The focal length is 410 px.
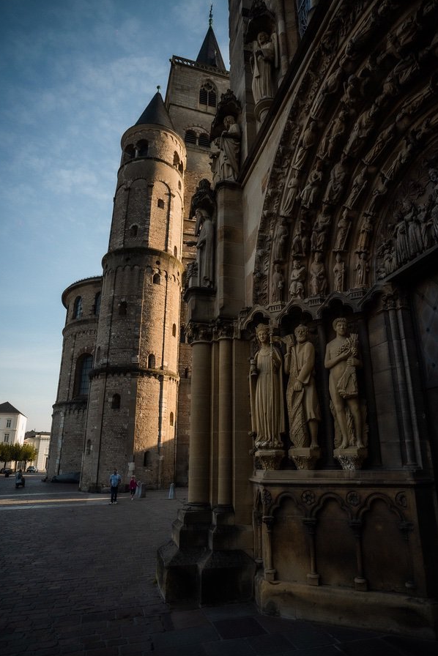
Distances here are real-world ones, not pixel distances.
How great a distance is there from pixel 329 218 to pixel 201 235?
2769mm

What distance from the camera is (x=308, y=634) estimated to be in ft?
11.4

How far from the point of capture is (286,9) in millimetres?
6773

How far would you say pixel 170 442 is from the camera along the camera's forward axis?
24.5 m

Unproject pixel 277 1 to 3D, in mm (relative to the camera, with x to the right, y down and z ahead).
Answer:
(975, -5468, 6798)

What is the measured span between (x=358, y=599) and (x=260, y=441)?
1753 mm

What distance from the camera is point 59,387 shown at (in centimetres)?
3319

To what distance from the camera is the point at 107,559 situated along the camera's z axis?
6398 mm

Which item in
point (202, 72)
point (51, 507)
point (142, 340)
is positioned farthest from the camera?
point (202, 72)

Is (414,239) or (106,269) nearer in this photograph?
(414,239)

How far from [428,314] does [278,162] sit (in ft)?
9.63

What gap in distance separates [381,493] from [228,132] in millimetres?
6371

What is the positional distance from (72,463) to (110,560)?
25798mm

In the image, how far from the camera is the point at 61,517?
456 inches

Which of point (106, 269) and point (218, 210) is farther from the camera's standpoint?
point (106, 269)

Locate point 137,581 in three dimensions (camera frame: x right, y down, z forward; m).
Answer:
(-1.04, 3.24, 5.18)

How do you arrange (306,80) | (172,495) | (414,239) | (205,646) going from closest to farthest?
1. (205,646)
2. (414,239)
3. (306,80)
4. (172,495)

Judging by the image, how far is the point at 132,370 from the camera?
23795 millimetres

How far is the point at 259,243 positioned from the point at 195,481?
353 cm

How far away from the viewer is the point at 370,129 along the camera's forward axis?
4463mm

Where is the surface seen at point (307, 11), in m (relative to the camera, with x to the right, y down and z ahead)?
(1.37, -4.88, 6.26)

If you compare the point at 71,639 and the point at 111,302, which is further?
the point at 111,302

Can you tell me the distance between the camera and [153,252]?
2643 cm
